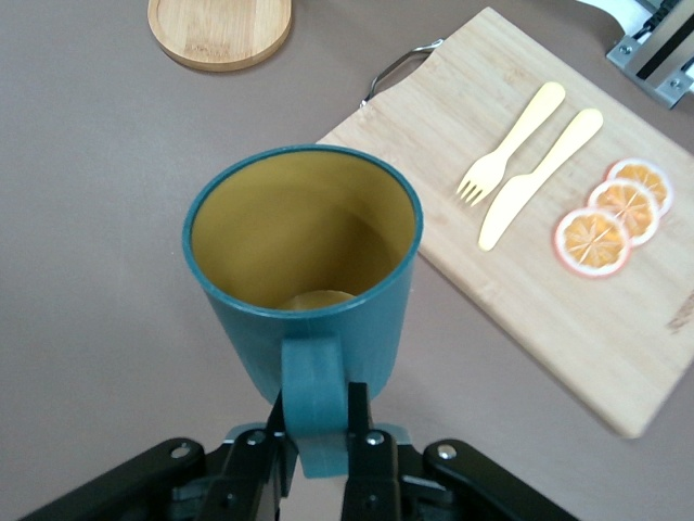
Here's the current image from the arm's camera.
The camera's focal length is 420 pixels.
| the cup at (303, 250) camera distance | 20 centimeters. |
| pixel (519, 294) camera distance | 32 centimeters. |
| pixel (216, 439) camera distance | 29 centimeters. |
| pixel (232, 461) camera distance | 11 centimeters. |
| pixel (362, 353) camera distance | 14 centimeters. |
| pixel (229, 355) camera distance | 31 centimeters. |
